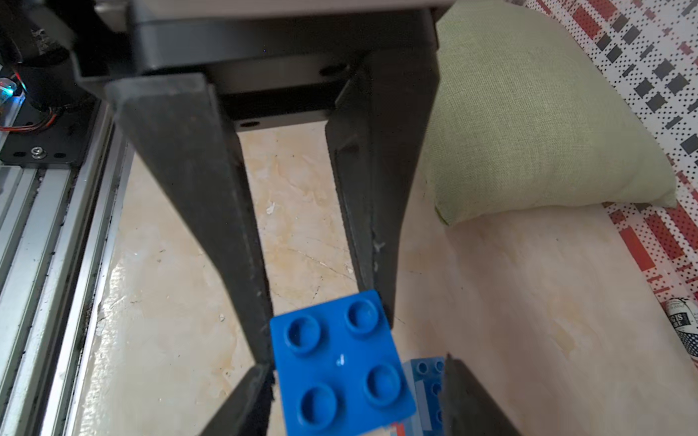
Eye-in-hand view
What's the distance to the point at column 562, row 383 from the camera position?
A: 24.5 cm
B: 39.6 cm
B
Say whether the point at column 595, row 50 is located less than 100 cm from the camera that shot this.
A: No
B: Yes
B
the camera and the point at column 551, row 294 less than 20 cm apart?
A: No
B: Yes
A
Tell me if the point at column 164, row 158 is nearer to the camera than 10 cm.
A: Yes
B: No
A
